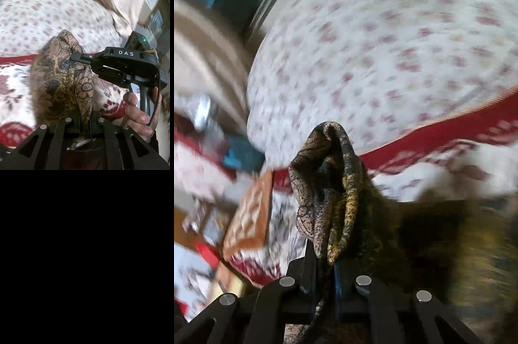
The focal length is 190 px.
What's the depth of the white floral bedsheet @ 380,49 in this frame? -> 41.7 cm
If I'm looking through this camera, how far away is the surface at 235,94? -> 88.1 cm
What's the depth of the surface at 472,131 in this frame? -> 32.6 cm
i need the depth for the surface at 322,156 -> 11.5 cm
